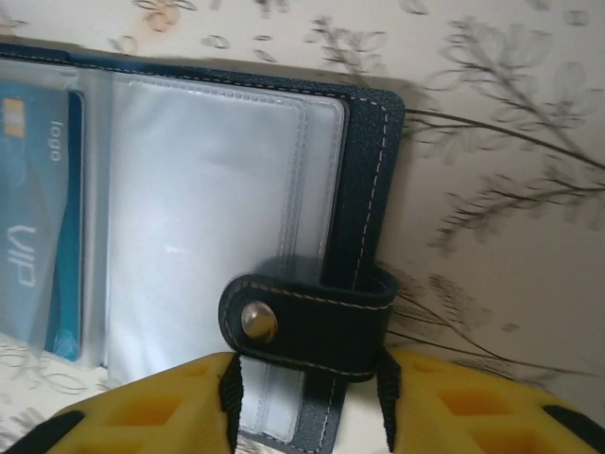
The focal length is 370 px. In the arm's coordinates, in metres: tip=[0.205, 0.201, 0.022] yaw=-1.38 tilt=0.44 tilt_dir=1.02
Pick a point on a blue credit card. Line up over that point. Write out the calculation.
Blue credit card: pixel (41, 131)
Where the gripper would land: (309, 367)
Gap right in the image ≈ -0.083 m
Gap up in the image ≈ 0.063 m
Image right, in the arm's axes = (cos(yaw), sin(yaw)) = (cos(-1.38), sin(-1.38)) = (0.190, -0.982)
Image up, in the arm's axes = (-sin(yaw), cos(yaw)) = (0.982, 0.190)
Move = gap right · image right + gap up · image up = -0.083 · (0.190, -0.982) + 0.063 · (0.982, 0.190) = (0.046, 0.093) m
New position = tip + move = (0.205, 0.201) + (0.046, 0.093) = (0.251, 0.294) m
Distance to move = √(0.046² + 0.093²) = 0.104 m
Already lined up (within 0.02 m)? 0.104 ≥ 0.02, so no
